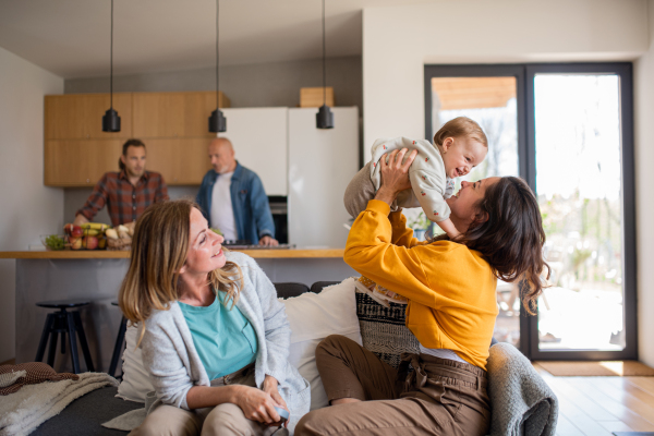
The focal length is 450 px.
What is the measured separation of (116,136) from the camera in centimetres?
478

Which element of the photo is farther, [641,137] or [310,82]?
[310,82]

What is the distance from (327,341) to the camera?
1.57 meters

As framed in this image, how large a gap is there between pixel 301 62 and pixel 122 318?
11.3ft

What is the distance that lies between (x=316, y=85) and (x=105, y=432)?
4.29m

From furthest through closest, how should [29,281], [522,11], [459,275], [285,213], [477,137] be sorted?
[285,213] > [522,11] > [29,281] > [477,137] > [459,275]

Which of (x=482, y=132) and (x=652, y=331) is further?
(x=652, y=331)

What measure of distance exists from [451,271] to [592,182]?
3193 mm

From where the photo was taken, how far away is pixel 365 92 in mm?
3719

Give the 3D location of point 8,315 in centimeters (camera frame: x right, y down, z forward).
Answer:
(-298, 91, 419)

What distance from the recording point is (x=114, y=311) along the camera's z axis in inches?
117

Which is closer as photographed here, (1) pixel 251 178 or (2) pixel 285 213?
(1) pixel 251 178

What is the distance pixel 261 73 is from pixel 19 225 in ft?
9.63

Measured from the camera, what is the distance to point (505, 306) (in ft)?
12.7

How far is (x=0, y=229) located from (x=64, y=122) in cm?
134

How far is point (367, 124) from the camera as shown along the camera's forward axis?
3.70m

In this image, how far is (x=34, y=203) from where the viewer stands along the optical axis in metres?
4.69

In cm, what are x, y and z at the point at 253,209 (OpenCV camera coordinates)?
(-61, -7, 374)

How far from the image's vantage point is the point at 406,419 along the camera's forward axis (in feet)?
3.95

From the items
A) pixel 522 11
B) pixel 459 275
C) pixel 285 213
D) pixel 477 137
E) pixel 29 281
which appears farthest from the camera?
pixel 285 213

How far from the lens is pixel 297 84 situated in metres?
5.08

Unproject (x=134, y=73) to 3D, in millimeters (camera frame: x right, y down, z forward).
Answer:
(-2210, -1659, 5160)

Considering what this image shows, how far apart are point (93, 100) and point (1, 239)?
168 centimetres
